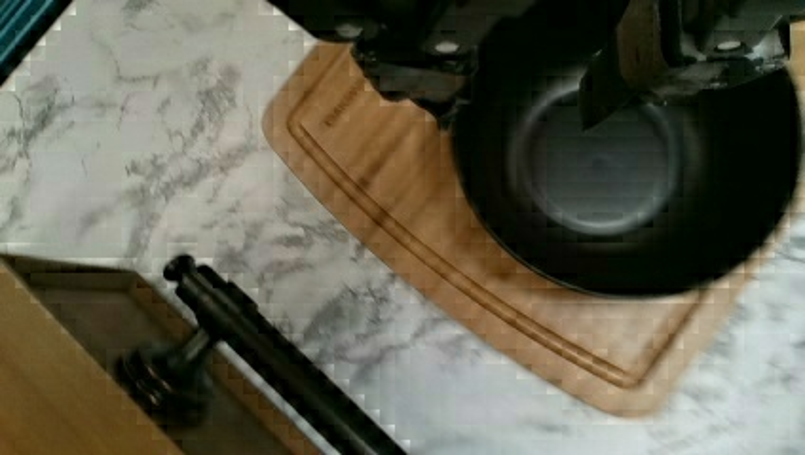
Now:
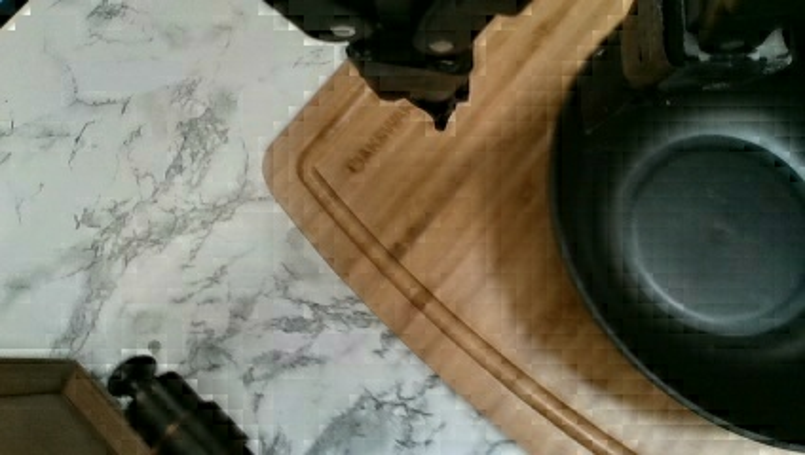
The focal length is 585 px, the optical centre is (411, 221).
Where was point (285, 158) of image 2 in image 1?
[278, 117]
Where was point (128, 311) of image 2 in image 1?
[170, 236]
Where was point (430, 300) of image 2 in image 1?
[387, 218]
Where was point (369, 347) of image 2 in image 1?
[346, 256]
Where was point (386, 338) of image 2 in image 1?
[358, 248]
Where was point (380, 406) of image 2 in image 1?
[355, 296]
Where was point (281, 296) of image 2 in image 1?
[282, 221]
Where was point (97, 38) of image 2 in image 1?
[130, 28]
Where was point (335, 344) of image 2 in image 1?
[322, 254]
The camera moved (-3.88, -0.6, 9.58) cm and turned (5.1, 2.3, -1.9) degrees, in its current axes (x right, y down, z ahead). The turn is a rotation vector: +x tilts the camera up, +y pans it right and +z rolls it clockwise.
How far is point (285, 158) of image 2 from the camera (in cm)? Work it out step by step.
Match in image 1: (278, 117)
Lens distortion: small
With the camera's turn undone = (278, 117) rotated by (-5.1, -2.3, 1.9) degrees = (257, 165)
Parallax in x = 257 - 285 = -28 px
Pixels from centre = 257 - 411 = -154 px
Depth = (focal length * move right - pixels from centre * move ahead) / parallax = (585 * (-3.88) - (-154) * 9.58) / (-28) = (-2269.8 - (-1475.32)) / (-28) = -794.48 / (-28) = 28.4 cm
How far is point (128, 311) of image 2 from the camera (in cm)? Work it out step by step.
Match in image 1: (170, 236)
Lens distortion: small
With the camera's turn undone = (170, 236) rotated by (-5.1, -2.3, 1.9) degrees = (139, 280)
Parallax in y = 280 - 311 = -31 px
Pixels from centre = 280 - 221 = 59 px
Depth = (focal length * move down - pixels from centre * move ahead) / parallax = (585 * (-0.6) - 59 * 9.58) / (-31) = (-351 - 565.22) / (-31) = -916.22 / (-31) = 29.6 cm
